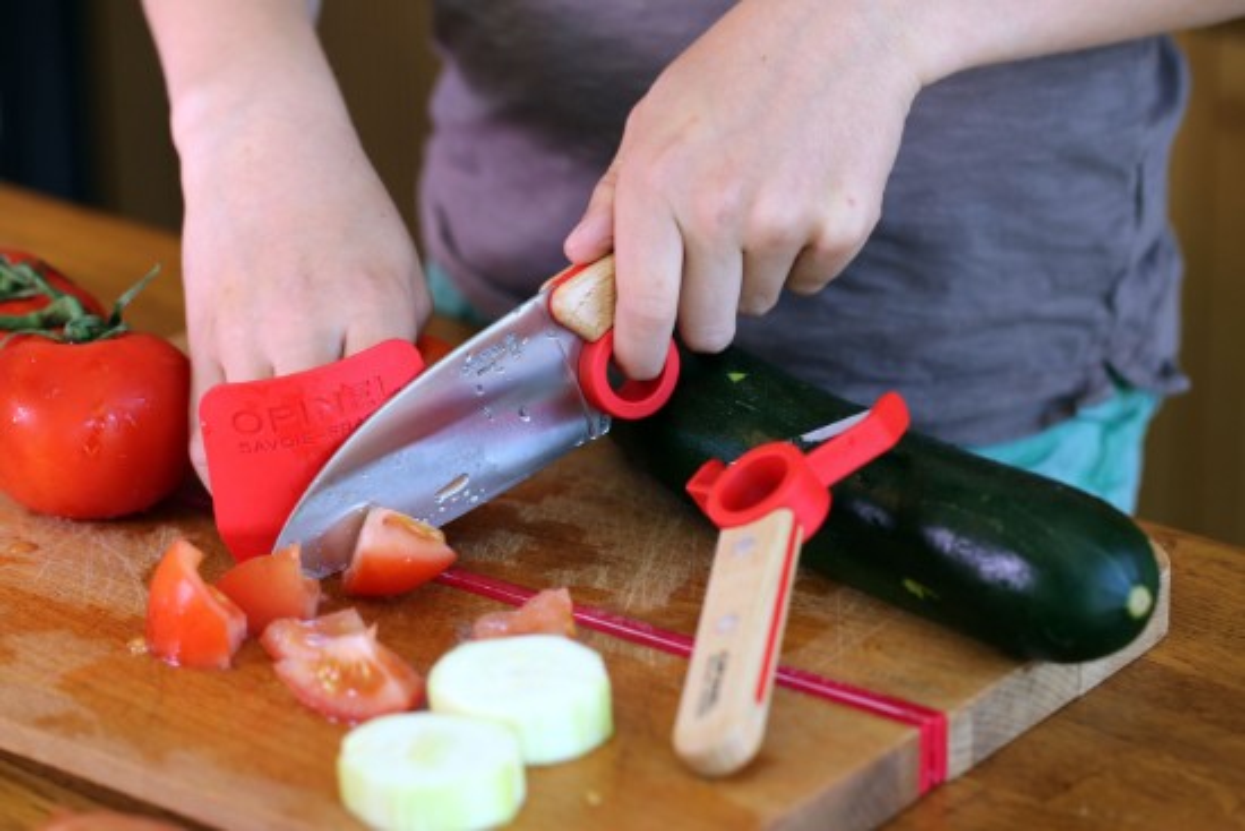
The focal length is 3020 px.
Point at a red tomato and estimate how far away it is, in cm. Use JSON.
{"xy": [342, 669], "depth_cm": 82.2}
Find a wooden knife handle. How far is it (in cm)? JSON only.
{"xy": [739, 646], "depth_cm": 78.1}
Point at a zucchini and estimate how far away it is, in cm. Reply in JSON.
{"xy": [924, 519], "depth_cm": 84.9}
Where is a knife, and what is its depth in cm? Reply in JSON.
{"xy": [478, 420], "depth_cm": 90.0}
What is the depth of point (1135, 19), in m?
0.905
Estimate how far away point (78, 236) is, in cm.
123.2
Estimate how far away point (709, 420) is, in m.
0.920
